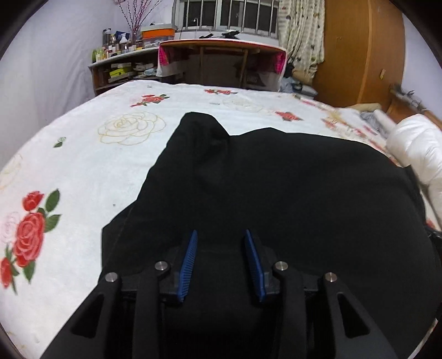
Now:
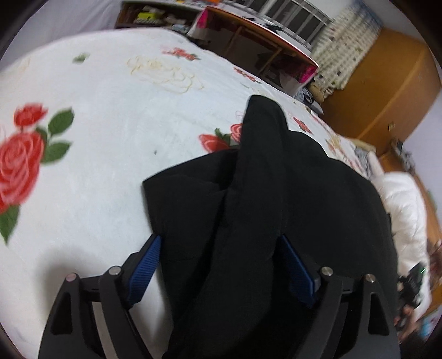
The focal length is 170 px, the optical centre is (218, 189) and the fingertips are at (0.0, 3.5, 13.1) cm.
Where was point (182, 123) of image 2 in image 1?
[139, 171]
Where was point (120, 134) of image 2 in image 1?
[90, 198]
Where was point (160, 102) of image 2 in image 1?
[122, 158]
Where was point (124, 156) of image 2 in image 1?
[93, 214]
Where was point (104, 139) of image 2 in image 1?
[80, 205]
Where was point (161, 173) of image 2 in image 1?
[112, 220]
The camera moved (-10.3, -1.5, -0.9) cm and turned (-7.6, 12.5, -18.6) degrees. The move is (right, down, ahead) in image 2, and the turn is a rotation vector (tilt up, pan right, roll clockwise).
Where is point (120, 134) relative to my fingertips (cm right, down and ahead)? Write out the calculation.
In image 1: (90, 198)
Lens distortion: too large to triangulate
Depth ≈ 15.2 cm
Right of the camera ≈ -10.4 cm
Down from the camera ≈ -5.8 cm
From the fingertips = (right, down, depth) - fingertips = (-10.4, -5.8, 15.2) - (0.0, 3.5, 13.1) = (-10.4, -9.3, 2.1) cm
If I closed now, would that point be between the fingertips? no
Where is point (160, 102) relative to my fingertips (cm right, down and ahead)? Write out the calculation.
In image 1: (122, 158)
Lens distortion: too large to triangulate
Depth ≈ 21.8 cm
Right of the camera ≈ -8.6 cm
Down from the camera ≈ -13.0 cm
From the fingertips = (right, down, depth) - fingertips = (-8.6, -13.0, 21.8) - (0.0, 3.5, 13.1) = (-8.6, -16.5, 8.7) cm
If I closed now, would that point be between the fingertips? no
